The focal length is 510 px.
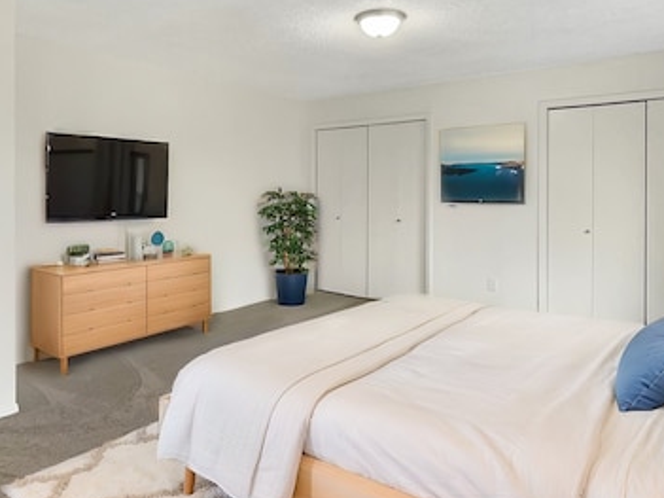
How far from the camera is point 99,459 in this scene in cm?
249

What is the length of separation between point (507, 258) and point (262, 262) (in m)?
2.61

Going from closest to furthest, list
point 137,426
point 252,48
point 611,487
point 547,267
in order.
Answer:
1. point 611,487
2. point 137,426
3. point 252,48
4. point 547,267

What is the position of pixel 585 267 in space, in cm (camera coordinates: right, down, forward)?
(219, 13, 469)

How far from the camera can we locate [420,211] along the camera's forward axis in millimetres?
5650

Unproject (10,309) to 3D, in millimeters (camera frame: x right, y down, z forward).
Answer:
(-1840, 333, 2868)

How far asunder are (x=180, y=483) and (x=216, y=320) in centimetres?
282

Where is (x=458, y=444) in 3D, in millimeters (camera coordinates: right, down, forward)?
(370, 569, 1645)

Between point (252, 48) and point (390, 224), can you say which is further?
point (390, 224)

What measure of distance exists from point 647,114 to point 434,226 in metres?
2.10

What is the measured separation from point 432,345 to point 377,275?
3.48m

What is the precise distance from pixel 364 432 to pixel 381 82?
417 centimetres

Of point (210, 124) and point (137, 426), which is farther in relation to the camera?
point (210, 124)

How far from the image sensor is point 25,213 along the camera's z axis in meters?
3.69

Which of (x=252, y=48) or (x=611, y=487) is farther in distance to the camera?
(x=252, y=48)

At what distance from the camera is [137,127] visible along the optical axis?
14.4 ft

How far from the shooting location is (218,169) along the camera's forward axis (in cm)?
525

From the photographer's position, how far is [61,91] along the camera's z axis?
12.4 ft

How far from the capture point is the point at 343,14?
3125 mm

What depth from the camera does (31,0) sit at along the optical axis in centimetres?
280

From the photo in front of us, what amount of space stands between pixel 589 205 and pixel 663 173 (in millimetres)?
587

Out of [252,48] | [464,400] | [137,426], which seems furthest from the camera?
[252,48]

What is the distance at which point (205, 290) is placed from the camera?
4.61 metres
